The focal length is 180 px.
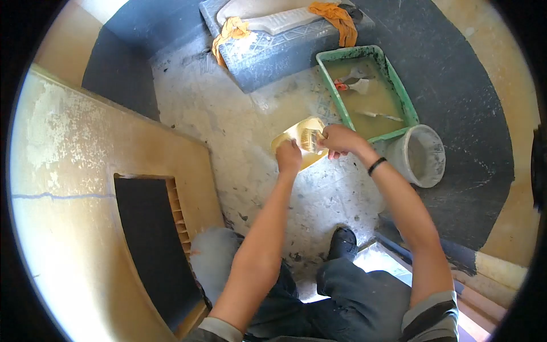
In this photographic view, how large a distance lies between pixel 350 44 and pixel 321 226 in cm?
73.2

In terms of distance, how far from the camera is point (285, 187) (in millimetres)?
399

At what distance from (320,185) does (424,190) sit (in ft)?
1.265

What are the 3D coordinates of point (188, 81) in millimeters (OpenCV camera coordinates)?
(-449, -427, 703)

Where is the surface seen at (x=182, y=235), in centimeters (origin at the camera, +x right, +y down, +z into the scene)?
(-24.6, 17.3, 37.7)

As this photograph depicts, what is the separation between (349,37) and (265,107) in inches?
18.08

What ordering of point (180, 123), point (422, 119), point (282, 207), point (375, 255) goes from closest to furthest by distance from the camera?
point (282, 207) → point (422, 119) → point (375, 255) → point (180, 123)

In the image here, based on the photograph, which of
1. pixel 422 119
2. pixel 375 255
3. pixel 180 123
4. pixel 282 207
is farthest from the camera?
pixel 180 123

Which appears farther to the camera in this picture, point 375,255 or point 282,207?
point 375,255

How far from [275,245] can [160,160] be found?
31.1cm

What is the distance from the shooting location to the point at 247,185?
2.160ft

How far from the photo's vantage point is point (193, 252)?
271 millimetres

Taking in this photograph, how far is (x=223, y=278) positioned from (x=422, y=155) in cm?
77.3

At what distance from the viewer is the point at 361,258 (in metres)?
0.575

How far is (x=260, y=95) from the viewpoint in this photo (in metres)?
0.679

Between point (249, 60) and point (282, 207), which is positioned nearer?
point (282, 207)

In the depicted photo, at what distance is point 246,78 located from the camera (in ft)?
1.858

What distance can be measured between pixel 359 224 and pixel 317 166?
28.9cm

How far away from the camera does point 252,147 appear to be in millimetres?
665

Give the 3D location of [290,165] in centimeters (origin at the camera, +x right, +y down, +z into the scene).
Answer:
(2.9, -0.9, 44.7)

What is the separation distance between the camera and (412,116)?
50.6cm

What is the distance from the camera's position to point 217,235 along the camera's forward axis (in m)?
0.288

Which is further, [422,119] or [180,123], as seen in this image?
[180,123]
